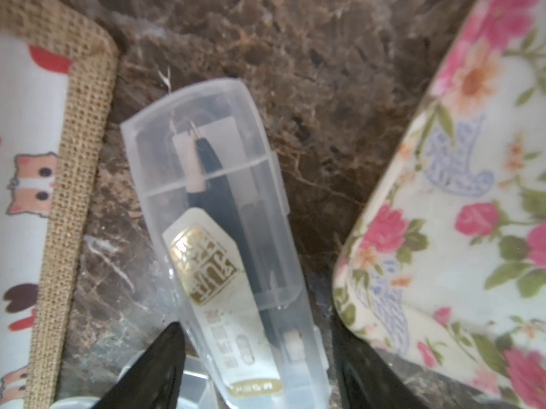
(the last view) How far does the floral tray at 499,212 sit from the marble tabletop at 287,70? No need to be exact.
3 inches.
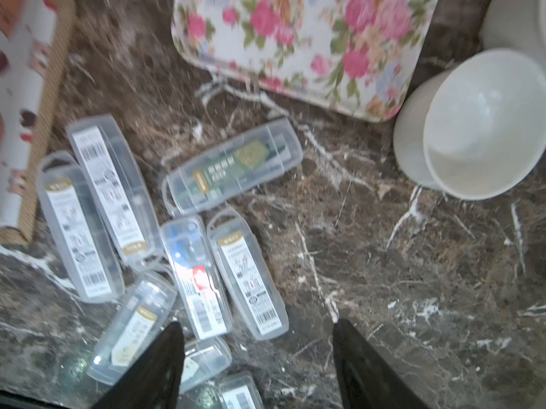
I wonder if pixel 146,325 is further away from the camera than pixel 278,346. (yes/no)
No.
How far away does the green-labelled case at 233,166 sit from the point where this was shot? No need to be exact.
8 inches.
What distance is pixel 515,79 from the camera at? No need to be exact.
8 inches.
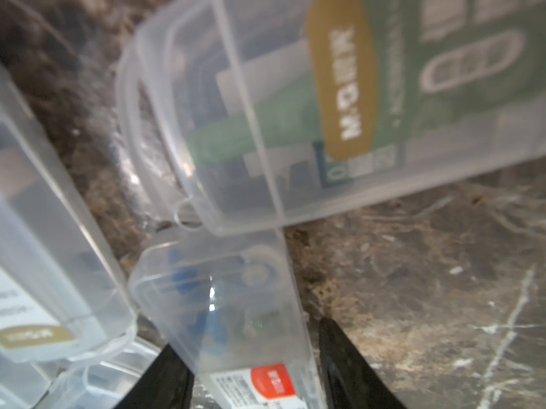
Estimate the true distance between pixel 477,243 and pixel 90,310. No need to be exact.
5 inches.
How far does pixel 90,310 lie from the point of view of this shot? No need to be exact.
2 inches.
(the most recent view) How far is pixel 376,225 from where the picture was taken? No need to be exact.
3 inches.
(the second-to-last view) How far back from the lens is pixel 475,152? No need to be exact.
10 inches.
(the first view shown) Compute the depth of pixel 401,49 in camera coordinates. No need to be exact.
3 inches.
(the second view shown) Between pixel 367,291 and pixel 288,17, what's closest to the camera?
Pixel 288,17.
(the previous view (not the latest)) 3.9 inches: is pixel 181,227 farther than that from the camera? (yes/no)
Yes.
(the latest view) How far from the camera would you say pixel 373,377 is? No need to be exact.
3 inches.
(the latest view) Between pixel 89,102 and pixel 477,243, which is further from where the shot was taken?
Pixel 477,243.
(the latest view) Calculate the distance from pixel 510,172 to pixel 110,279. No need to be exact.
4 inches.
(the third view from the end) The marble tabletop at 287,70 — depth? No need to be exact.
3 inches.
